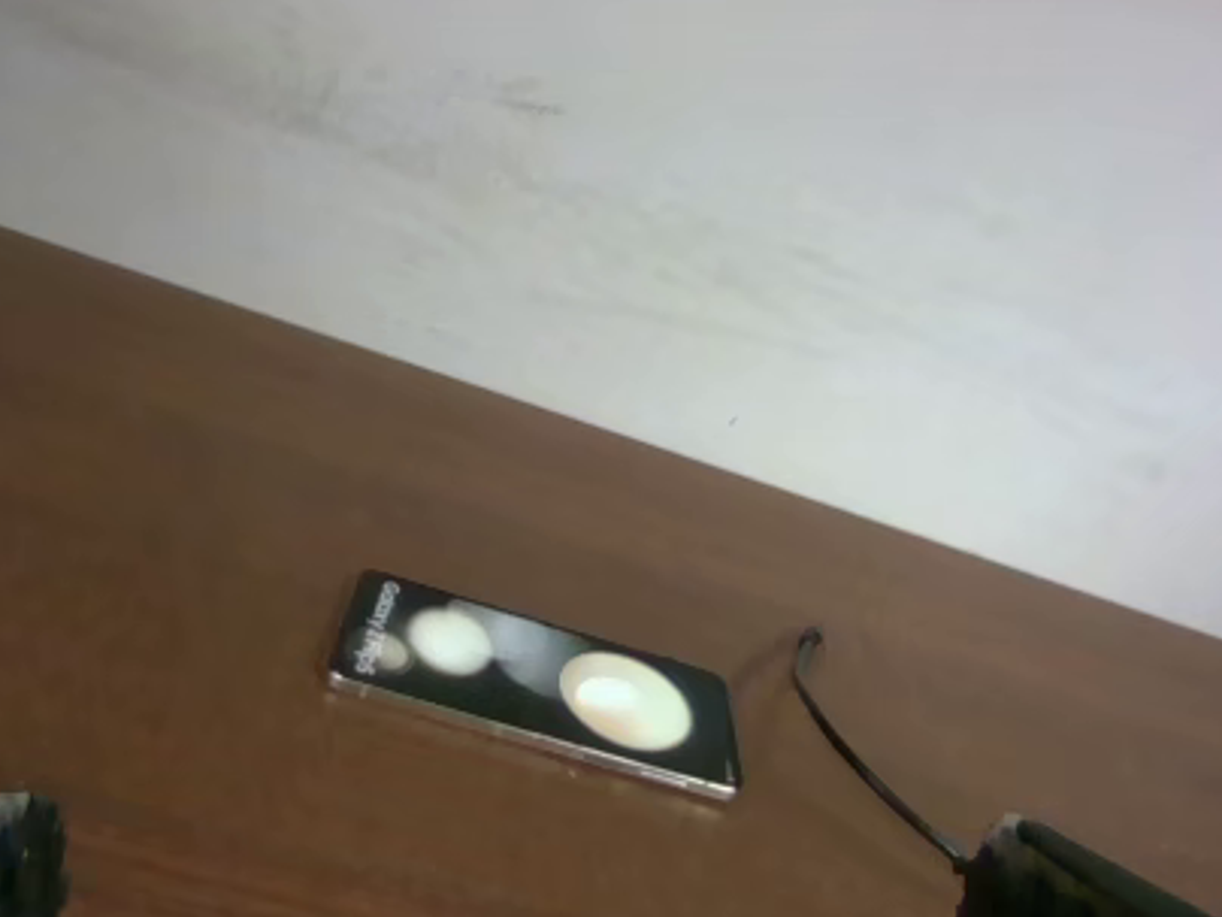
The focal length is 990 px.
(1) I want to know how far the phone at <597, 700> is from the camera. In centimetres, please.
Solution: 39.3
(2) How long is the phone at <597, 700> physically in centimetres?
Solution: 16.3
